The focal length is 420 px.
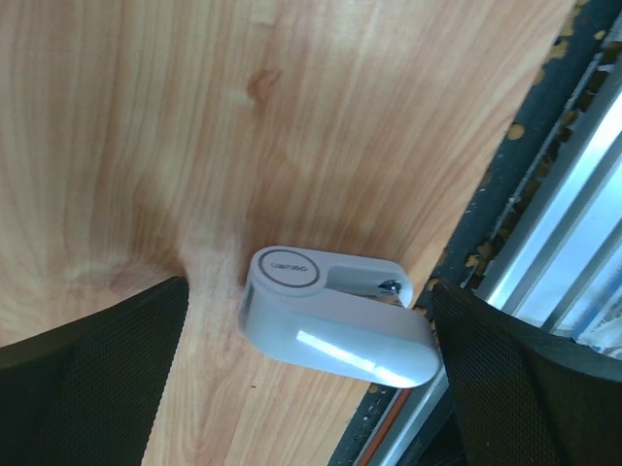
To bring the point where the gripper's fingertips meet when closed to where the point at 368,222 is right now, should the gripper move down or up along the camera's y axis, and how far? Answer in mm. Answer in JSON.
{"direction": "up", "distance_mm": 22}

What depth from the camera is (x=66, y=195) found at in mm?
130

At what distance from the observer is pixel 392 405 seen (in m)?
0.222

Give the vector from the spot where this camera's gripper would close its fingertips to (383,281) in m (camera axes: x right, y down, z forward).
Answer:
(0.028, -0.001, 0.003)

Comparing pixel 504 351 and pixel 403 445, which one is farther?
pixel 403 445

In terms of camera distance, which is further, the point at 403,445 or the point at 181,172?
the point at 403,445

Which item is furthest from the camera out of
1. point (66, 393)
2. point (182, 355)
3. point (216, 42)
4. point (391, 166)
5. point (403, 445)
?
point (403, 445)

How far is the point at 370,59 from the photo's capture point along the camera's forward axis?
123mm

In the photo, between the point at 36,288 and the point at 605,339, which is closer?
the point at 36,288

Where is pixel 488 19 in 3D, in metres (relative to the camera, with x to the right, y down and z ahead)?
(0.053, -0.064, 0.122)

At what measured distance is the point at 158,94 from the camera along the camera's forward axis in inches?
4.69

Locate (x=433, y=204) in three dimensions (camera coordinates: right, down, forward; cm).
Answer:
(4.6, -1.1, 15.4)

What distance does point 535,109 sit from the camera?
0.159 metres

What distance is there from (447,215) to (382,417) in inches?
5.02

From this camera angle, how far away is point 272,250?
14.7cm

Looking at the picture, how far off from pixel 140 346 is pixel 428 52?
0.118 metres

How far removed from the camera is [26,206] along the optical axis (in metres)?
0.130

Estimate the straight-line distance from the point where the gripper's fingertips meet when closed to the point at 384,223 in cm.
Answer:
3.6

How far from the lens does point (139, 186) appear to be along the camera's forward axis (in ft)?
0.434

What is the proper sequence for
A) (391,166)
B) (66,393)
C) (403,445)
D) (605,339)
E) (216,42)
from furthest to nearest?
(403,445) > (605,339) > (391,166) > (216,42) > (66,393)

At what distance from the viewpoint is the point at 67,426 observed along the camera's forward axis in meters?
0.082

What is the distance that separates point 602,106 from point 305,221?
0.388 feet

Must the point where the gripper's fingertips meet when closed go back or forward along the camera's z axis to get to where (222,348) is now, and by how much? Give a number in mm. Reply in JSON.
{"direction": "forward", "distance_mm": 25}

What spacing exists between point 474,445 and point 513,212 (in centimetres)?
11.0

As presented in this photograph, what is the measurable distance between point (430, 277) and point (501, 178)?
5.3 cm

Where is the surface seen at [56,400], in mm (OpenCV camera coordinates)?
(-47, 31, 79)

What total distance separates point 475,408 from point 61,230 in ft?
0.438
